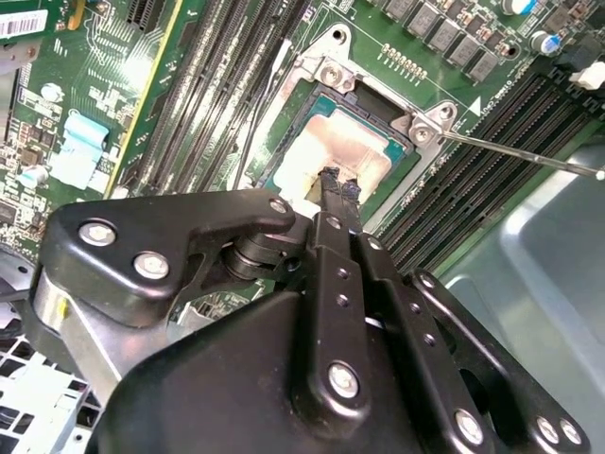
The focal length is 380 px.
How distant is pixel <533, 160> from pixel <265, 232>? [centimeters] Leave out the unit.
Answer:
8.6
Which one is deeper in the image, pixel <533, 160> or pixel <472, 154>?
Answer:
pixel <472, 154>
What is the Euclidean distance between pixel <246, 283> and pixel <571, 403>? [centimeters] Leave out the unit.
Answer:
11.8
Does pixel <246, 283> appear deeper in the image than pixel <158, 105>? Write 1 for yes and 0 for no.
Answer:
0
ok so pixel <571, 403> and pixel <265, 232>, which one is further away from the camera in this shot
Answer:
pixel <571, 403>
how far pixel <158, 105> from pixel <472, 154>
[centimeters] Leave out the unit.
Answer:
13.6
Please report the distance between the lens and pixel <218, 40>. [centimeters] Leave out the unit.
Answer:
14.5
